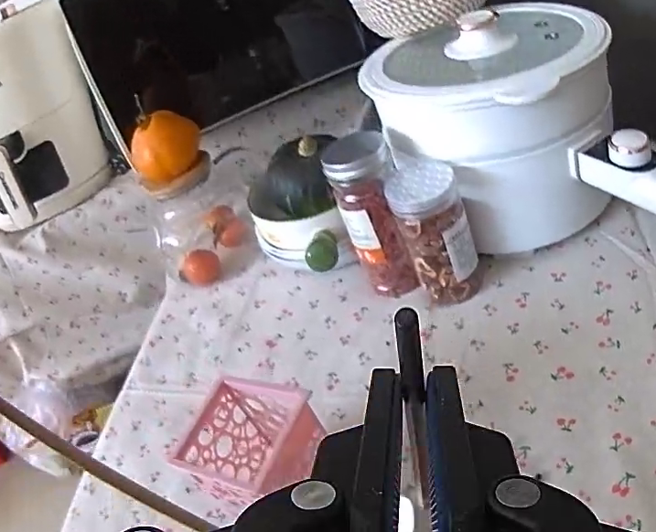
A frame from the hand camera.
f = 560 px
(1) Let me know the depth of the whole basket at (241, 434). Measure in centimeters. Tell me briefly.
Solution: Close to 38.6 cm.
(2) Let me know the depth of the surface at (618, 413). Measure in centimeters. Tell me briefly.
Solution: Close to 34.9 cm.
(3) Let me know the depth of the surface at (24, 171). Measure in centimeters. Tell me briefly.
Solution: Close to 69.8 cm.
